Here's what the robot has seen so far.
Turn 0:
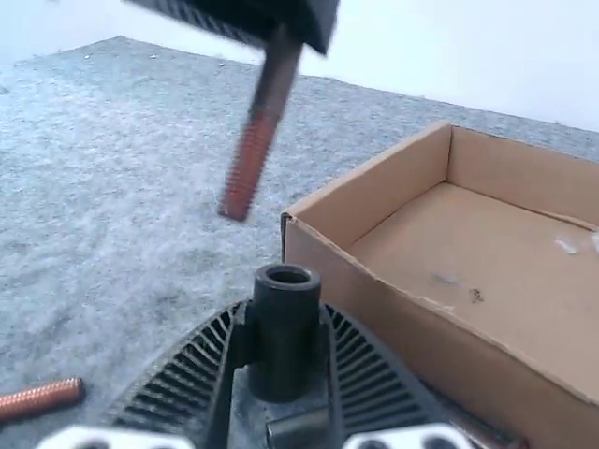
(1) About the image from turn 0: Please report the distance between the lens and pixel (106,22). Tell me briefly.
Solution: Maybe 70.8 cm.
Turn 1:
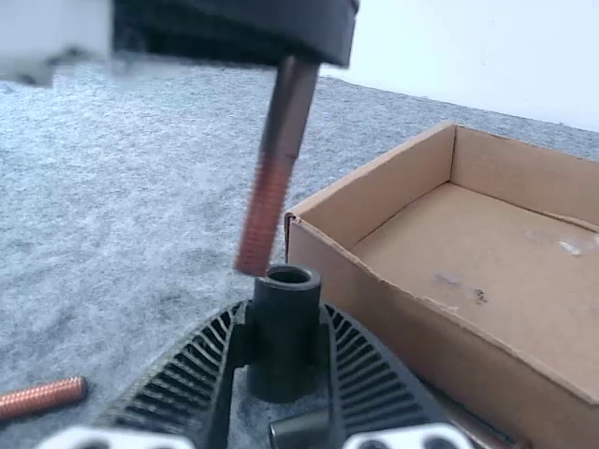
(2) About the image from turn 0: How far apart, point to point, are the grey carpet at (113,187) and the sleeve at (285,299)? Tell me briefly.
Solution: ~22.6 cm
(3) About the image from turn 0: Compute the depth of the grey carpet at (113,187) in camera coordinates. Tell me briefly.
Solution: 29.8 cm from the camera.
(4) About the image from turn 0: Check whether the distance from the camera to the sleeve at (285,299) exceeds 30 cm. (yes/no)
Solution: No
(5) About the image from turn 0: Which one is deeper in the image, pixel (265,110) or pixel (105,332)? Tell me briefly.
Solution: The farther one is pixel (105,332).
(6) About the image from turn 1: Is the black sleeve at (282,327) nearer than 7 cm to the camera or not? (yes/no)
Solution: No
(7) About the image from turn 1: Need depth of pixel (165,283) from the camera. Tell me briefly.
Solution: It's roughly 21.7 cm from the lens.
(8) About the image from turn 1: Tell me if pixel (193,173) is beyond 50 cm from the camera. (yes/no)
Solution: No
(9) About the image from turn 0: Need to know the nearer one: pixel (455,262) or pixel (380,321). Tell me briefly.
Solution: Pixel (380,321), it seems.
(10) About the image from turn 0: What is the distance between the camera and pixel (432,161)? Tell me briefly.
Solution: Estimated at 30.8 cm.
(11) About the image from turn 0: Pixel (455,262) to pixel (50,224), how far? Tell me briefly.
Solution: It comes to 24.7 cm.
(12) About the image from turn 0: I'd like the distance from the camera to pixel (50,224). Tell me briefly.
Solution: Roughly 26.0 cm.
